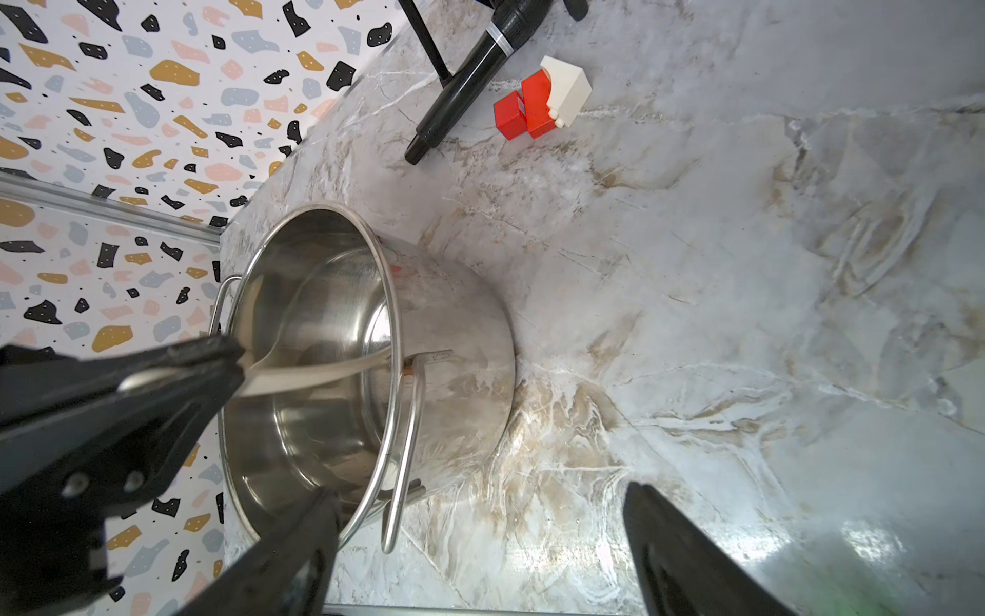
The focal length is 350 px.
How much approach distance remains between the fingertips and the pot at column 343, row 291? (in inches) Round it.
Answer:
roughly 12 inches
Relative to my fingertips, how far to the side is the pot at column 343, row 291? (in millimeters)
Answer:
169 millimeters to the left
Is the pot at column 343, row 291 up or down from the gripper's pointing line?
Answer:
down
